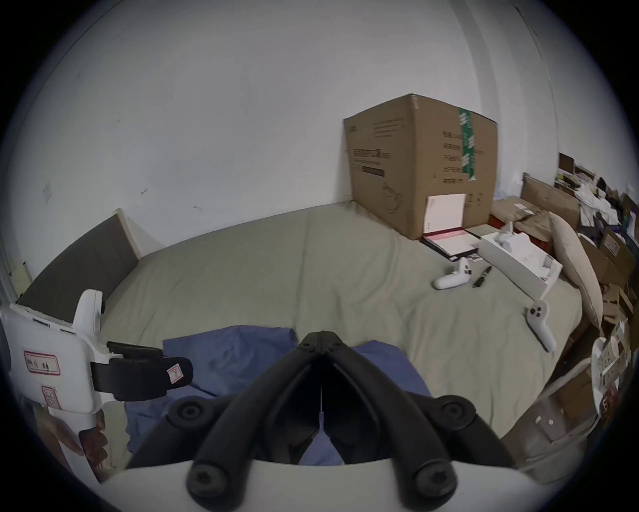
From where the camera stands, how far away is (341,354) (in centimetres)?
8.0

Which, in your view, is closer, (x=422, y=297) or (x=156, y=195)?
(x=422, y=297)

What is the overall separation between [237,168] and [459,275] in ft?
3.52

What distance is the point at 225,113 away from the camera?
721 mm

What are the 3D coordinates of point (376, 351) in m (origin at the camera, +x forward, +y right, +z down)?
(0.287, 0.097, 0.162)

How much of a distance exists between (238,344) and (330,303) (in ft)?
0.73

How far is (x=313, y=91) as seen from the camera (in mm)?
767

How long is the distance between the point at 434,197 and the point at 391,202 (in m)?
0.19

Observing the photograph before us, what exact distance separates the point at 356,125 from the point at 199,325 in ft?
3.37

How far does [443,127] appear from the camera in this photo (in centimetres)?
43.2

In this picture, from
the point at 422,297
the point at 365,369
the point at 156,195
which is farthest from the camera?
the point at 156,195

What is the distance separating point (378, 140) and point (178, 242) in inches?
48.12

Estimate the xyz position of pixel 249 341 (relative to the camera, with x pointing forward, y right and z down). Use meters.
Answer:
(0.347, -0.144, 0.175)

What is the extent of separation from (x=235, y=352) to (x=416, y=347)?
34.7cm

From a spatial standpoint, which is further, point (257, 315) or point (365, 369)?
point (257, 315)

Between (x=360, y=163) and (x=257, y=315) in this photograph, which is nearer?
(x=257, y=315)

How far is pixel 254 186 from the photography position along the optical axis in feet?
3.15

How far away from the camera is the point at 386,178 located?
2.240 ft

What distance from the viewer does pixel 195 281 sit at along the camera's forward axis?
1.856 ft

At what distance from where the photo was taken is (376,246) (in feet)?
2.00

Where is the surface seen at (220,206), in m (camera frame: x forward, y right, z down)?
(0.961, -0.566, -0.284)

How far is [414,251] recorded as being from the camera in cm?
55.0

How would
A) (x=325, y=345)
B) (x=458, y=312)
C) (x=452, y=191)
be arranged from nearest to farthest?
(x=325, y=345) < (x=458, y=312) < (x=452, y=191)
